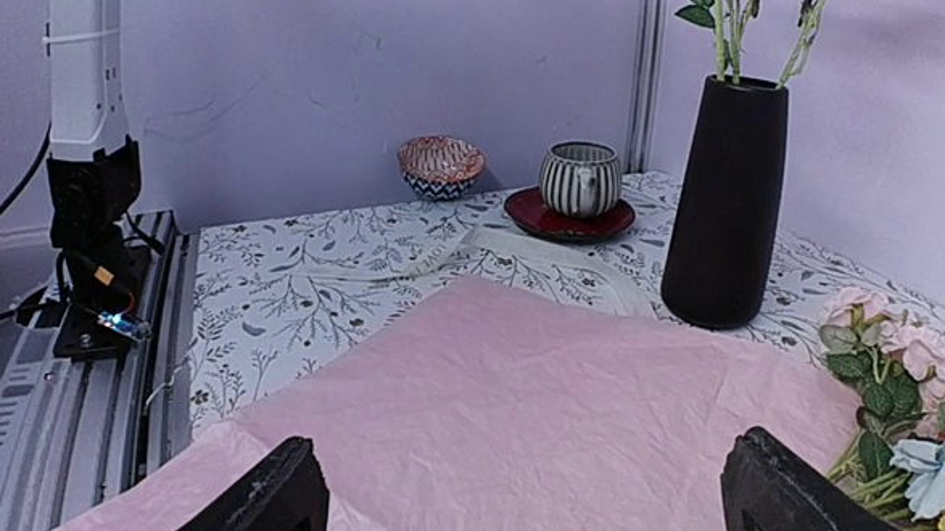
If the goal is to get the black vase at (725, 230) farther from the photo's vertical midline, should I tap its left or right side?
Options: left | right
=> left
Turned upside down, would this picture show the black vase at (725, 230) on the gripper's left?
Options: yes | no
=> yes
